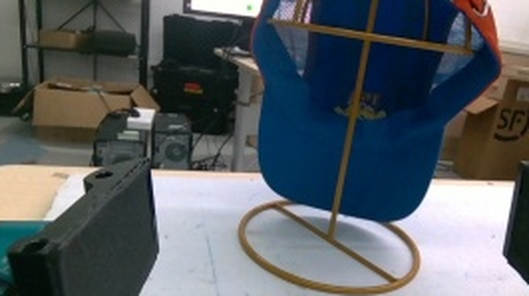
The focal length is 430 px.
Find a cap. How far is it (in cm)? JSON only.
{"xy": [364, 122], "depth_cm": 37.4}
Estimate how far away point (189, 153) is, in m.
1.78
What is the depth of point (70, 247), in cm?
6.3
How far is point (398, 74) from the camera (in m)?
0.36
